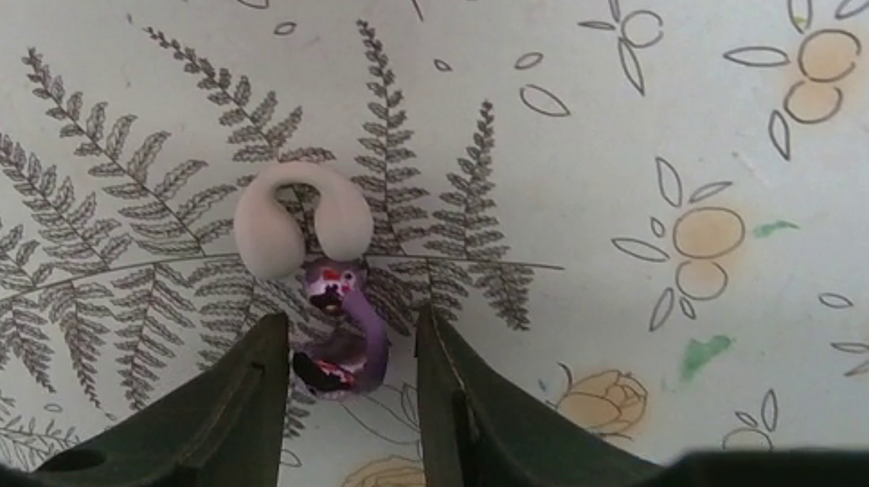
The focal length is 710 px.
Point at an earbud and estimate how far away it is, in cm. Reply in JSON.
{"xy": [268, 238], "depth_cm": 14.0}
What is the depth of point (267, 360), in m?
0.12
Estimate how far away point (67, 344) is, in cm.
17.6
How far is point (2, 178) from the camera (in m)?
0.16
